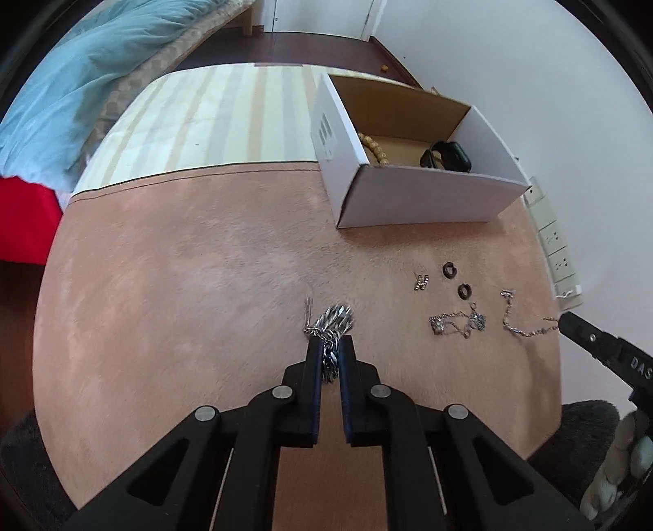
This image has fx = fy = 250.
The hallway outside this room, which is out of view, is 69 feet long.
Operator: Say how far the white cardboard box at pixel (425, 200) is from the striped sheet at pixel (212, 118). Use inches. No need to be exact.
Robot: 9 inches
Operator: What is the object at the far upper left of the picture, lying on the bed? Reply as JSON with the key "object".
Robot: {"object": "light blue bedding"}
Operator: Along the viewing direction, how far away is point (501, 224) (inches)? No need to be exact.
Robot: 9 inches
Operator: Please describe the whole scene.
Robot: A black two-jawed gripper reaches over a rounded table with a pinkish-tan cover, holding a bunch of silver chain. An open box stands towards the back of the table, with a few small pieces of jewellery and two dark rings lying in front of it. Behind the table are a bed, a dark floor and a white wall with a power strip.
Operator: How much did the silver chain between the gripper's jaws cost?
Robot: Can't tell from the photo
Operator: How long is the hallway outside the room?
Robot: 69 feet
